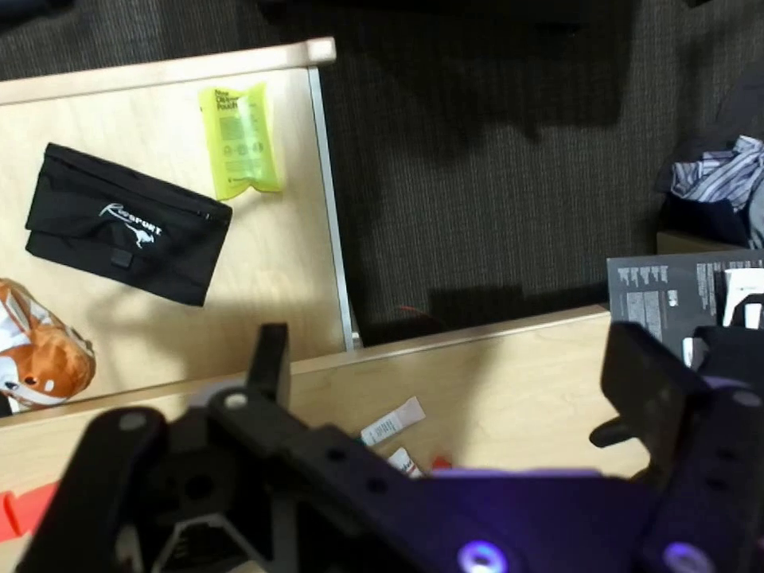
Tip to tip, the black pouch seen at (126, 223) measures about 168 mm.
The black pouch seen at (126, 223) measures 102 mm across.
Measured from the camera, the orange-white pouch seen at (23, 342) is 524 mm away.
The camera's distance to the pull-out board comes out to 567 mm.
